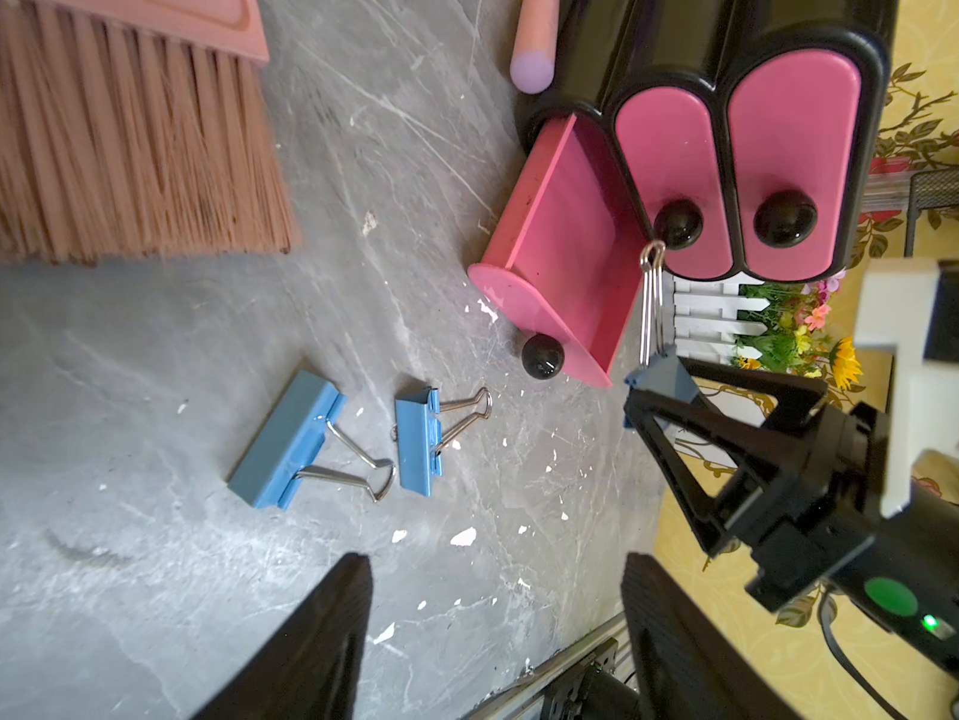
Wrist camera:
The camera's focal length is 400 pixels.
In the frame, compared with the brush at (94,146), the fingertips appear lower.
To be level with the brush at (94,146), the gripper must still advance 6.3 centimetres.
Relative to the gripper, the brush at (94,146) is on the left.
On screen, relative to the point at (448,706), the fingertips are higher.
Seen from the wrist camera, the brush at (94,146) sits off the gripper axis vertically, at 8.5 centimetres up.
